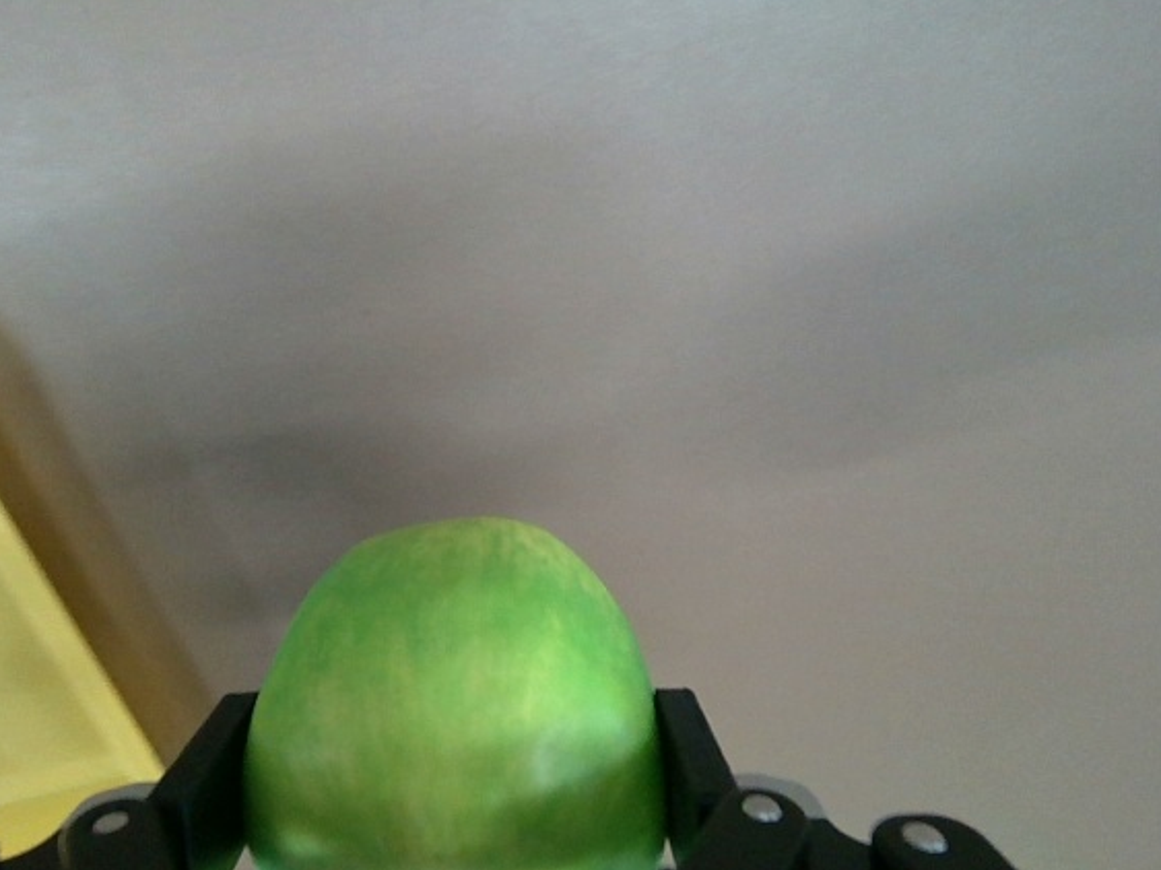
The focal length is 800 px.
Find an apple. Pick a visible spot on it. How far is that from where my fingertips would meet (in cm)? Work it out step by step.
Where the fingertips would meet: pixel (459, 716), depth ~ 16.4 cm
Apple: pixel (454, 737), depth ~ 12.1 cm
Ahead = object depth - fingertip depth = 12.1 - 16.4 = -4.3 cm
Right of the fingertips ~ 0.2 cm
Down from the fingertips ~ -1.2 cm
Distance = sqrt(ahead**2 + right**2 + down**2) = sqrt((-4.3)**2 + 0.2**2 + (-1.2)**2) = 4.5 cm
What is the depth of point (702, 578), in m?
0.34
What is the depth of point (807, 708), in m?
0.37
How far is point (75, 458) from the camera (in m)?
0.32
